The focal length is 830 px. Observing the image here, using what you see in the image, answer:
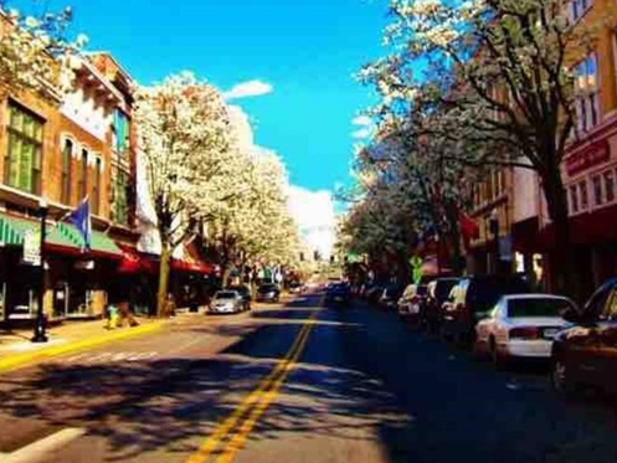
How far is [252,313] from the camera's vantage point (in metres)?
50.9

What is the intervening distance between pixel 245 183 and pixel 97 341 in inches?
1041

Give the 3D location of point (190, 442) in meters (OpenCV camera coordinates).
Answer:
(-1.26, 2.26, 8.83)

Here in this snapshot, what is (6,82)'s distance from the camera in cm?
1410

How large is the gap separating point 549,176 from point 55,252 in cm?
1888

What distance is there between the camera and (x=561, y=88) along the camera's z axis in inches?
855

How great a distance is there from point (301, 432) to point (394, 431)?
107 cm

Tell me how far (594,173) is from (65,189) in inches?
842

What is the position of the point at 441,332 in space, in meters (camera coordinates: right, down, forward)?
(4.28, 3.24, 26.81)

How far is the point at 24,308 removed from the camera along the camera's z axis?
3069cm

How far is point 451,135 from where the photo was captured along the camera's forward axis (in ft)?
78.5

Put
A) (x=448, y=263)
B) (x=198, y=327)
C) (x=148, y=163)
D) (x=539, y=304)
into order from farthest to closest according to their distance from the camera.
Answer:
(x=448, y=263) → (x=148, y=163) → (x=198, y=327) → (x=539, y=304)

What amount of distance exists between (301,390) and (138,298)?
1477 inches

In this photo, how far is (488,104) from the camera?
76.4ft

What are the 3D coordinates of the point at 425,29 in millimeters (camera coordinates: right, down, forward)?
(3053, -5297, 21762)

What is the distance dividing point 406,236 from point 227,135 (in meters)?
16.6

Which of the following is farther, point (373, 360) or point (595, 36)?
point (595, 36)

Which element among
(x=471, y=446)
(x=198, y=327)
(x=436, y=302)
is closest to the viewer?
(x=471, y=446)

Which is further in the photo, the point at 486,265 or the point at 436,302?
the point at 486,265

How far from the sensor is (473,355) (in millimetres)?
20269

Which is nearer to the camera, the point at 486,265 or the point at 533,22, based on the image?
the point at 533,22

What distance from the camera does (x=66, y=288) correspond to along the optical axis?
117 ft

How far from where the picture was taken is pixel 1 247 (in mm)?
27458
